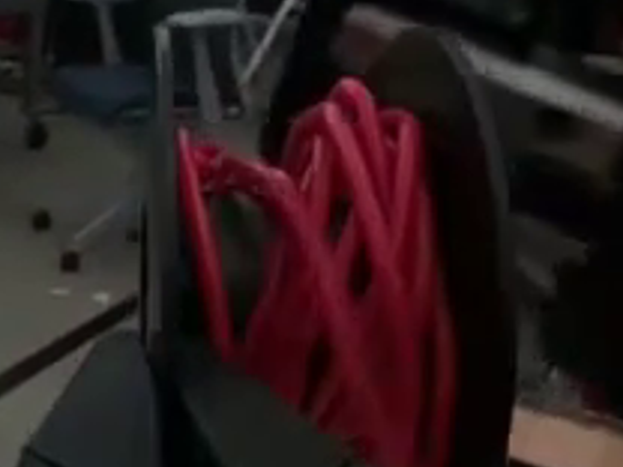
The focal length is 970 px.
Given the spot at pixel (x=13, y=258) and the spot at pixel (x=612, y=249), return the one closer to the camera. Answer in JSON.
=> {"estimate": "spot at pixel (x=612, y=249)"}
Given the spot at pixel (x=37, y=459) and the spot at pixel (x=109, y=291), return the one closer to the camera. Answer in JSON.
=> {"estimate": "spot at pixel (x=37, y=459)"}
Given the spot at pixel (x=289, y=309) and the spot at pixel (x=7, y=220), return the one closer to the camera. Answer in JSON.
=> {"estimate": "spot at pixel (x=289, y=309)"}
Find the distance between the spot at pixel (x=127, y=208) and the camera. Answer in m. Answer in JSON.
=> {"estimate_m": 3.20}
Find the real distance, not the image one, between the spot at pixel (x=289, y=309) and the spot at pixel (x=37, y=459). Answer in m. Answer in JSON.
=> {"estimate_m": 0.05}
